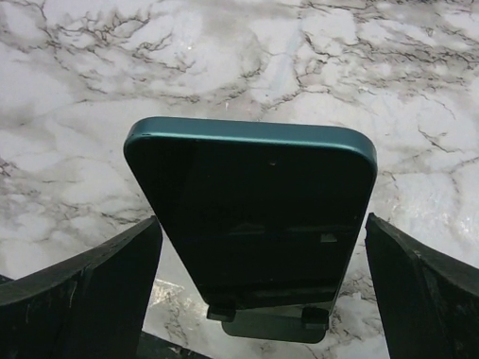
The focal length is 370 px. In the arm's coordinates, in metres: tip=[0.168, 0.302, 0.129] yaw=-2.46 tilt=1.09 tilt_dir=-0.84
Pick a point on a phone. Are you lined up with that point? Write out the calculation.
Phone: pixel (259, 203)
Spot straight below the gripper: (262, 228)
Gap right in the picture ≈ 0.004 m
Gap up in the picture ≈ 0.005 m
Picture right, in the arm's axes = (cos(yaw), sin(yaw)) = (cos(-2.46), sin(-2.46)) = (-0.777, -0.630)
Picture up, in the arm's axes = (-sin(yaw), cos(yaw)) = (0.630, -0.777)
Move = gap right · picture right + gap up · picture up = 0.004 · (-0.777, -0.630) + 0.005 · (0.630, -0.777) = (0.000, -0.006) m
Goal = tip + move = (0.168, 0.302) + (0.000, -0.006) = (0.168, 0.296) m
Length of the move = √(0.000² + (-0.006)²) = 0.006 m
Lined up (within 0.02 m)? 0.006 < 0.02, so yes
